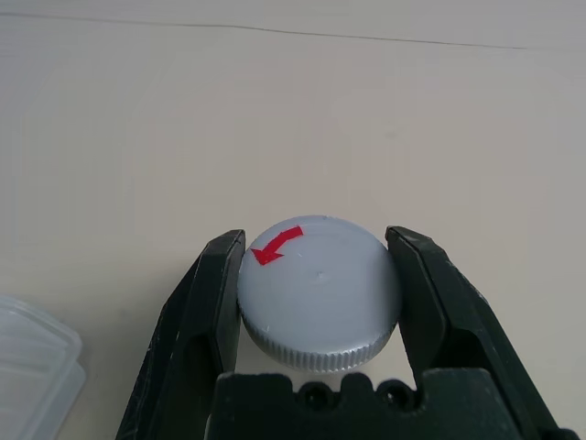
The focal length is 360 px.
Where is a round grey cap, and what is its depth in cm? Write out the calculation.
Pixel: (319, 289)
Edge pixels: (238, 293), (400, 293)
Apparent span = 400 - 238 = 162 px
True span ~ 4.8 cm
Depth = focal length * true span / apparent span = 360 * 4.8 / 162 = 10.7 cm
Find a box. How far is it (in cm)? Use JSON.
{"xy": [32, 367], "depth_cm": 14.6}
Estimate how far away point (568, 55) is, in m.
0.308
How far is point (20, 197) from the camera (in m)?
0.213
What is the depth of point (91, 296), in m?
0.165
